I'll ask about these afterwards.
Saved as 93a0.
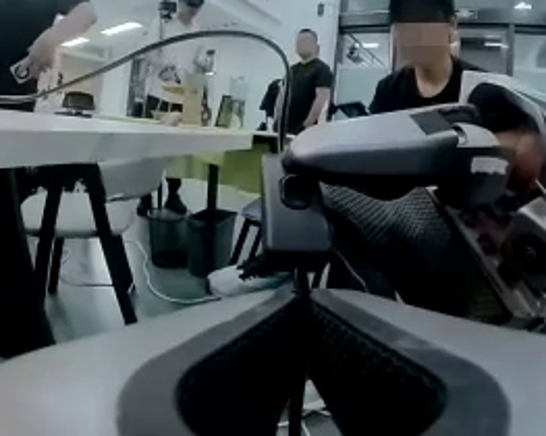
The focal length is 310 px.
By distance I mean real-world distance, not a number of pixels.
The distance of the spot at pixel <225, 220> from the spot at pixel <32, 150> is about 1.4 meters.
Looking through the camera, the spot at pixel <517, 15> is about 2.8 meters away.
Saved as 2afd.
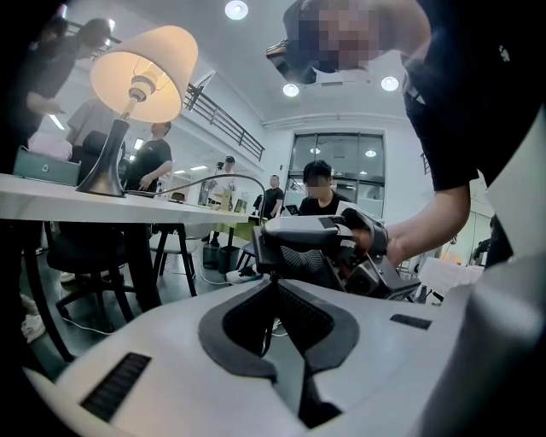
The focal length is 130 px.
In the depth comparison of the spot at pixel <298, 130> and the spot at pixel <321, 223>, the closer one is the spot at pixel <321, 223>.
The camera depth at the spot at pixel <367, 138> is 3.7 meters.
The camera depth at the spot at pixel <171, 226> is 0.7 meters.
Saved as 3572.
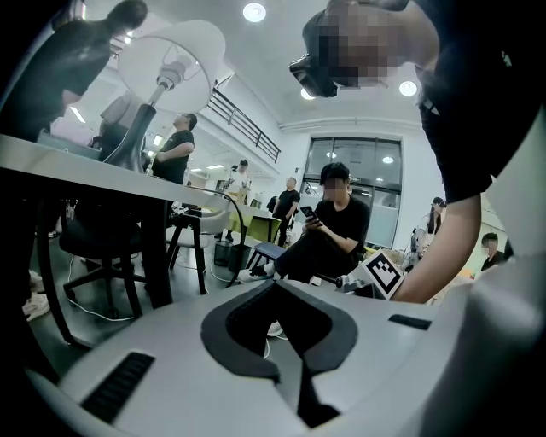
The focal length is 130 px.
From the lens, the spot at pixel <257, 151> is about 3.9 meters away.
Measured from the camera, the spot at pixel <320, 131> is 4.3 meters away.
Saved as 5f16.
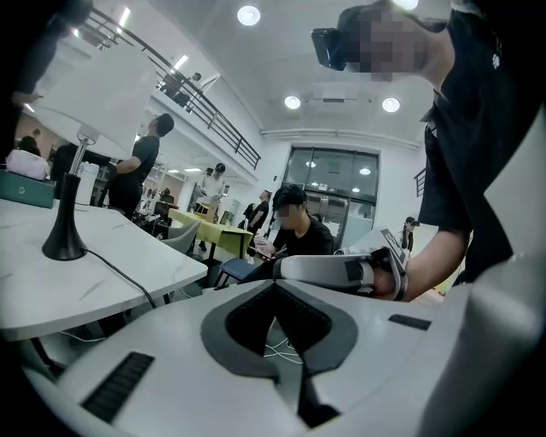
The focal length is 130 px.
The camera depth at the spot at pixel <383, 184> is 3.4 meters.
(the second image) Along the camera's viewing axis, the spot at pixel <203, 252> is 1.4 meters out.
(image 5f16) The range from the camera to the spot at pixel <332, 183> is 4.3 meters.
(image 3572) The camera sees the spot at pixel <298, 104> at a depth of 4.0 meters.
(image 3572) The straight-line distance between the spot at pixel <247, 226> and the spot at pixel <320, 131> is 5.0 meters.
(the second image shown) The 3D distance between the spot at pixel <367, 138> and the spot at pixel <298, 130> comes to 2.6 meters.
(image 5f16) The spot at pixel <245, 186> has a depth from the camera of 5.3 meters.
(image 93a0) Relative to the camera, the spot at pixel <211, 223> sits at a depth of 1.4 meters.
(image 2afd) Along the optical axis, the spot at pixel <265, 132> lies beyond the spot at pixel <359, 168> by 1.3 meters.
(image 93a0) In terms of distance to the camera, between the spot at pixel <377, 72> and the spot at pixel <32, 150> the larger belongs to the spot at pixel <377, 72>.
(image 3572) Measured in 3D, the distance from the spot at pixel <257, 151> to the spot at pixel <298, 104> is 2.7 meters.
